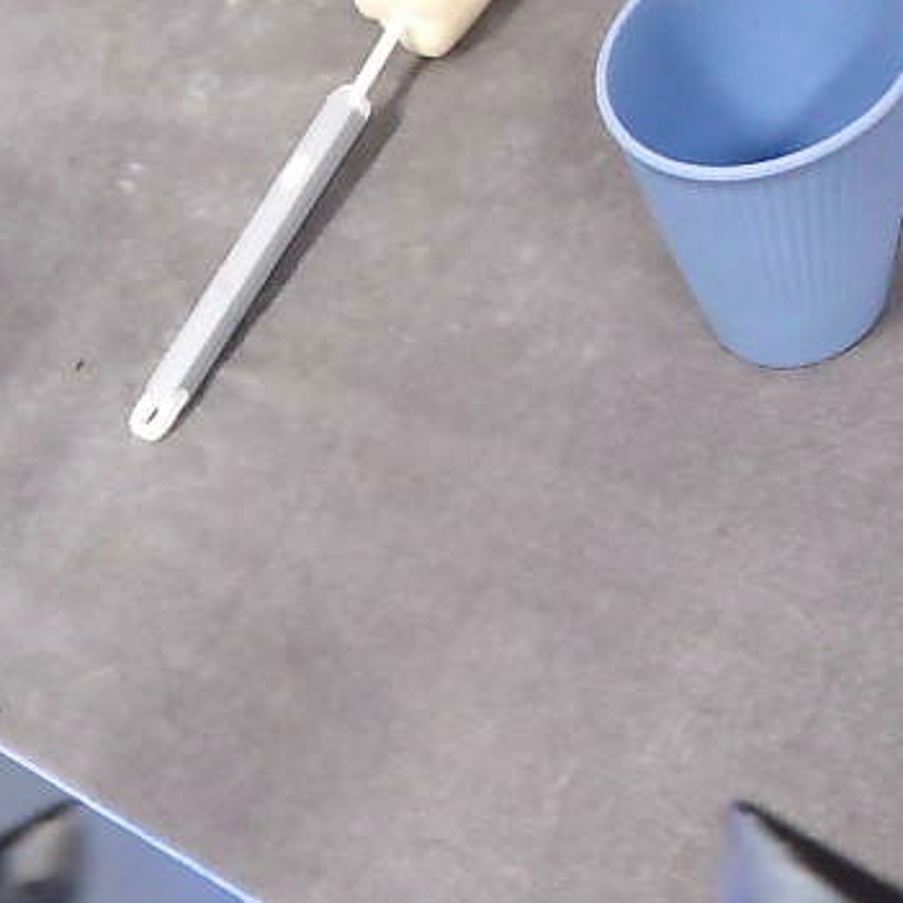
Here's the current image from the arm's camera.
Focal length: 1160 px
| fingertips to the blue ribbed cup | 28.9 centimetres |
